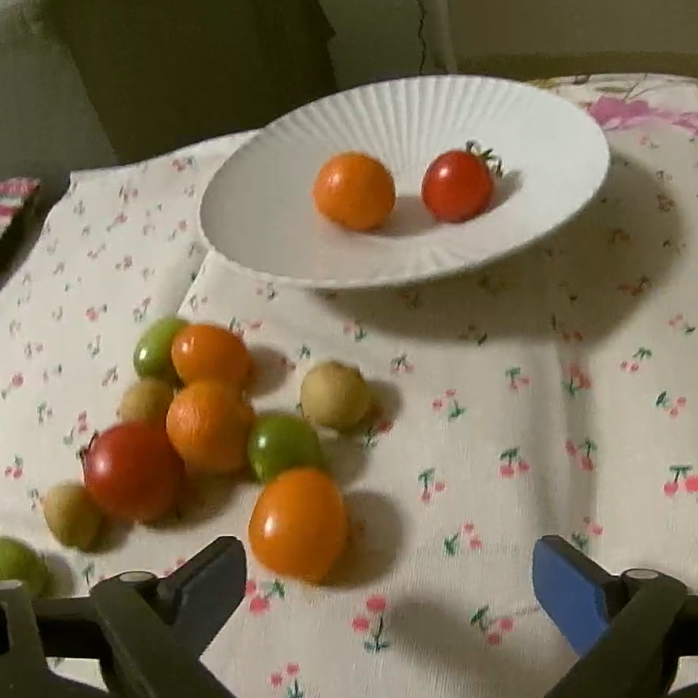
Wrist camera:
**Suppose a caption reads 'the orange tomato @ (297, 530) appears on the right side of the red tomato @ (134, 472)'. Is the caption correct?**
yes

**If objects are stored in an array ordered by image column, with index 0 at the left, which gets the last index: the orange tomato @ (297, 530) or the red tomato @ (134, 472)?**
the orange tomato

